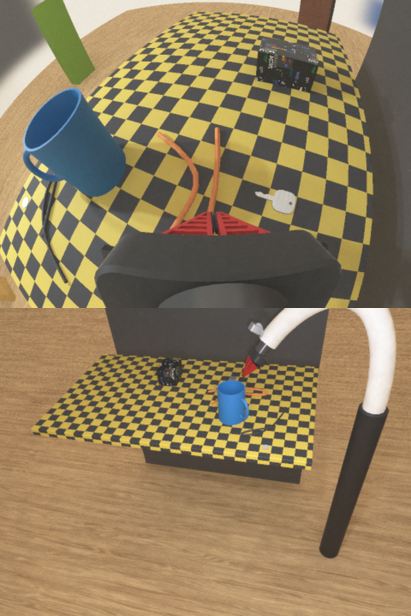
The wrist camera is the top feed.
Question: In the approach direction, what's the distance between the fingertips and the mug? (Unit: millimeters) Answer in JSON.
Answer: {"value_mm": 8}

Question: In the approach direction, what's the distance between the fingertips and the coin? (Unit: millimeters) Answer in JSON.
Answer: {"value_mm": 66}

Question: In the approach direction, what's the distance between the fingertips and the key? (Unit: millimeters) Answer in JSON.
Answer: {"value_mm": 42}

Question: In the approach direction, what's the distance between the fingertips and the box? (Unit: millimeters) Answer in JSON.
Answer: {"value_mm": 131}

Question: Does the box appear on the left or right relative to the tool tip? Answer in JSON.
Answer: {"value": "right"}

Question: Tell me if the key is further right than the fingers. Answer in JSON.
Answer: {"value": true}

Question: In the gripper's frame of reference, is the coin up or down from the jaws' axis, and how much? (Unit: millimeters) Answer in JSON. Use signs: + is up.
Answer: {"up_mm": -44}

